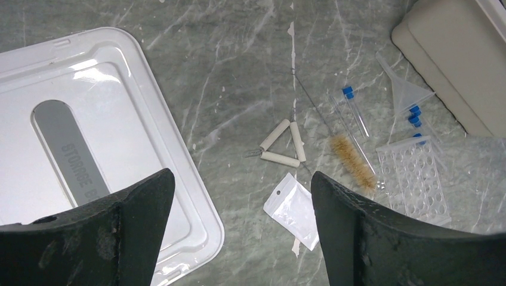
> With the camera turned upside down around its lens axis, which side of the white packet at (289, 204) would the lid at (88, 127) be on, right or left?
right
> If I poke the lid on its right side, will it slide toward the centre of the photo?
no
> Sliding a ruler held flat across the picture from its bottom edge upward, which of the white packet at (289, 204) or the lid does the ruler reach first?
the white packet
> Which of the lid or the white packet at (289, 204) would a wiper moving upward from the image's bottom border reach sooner?
the white packet
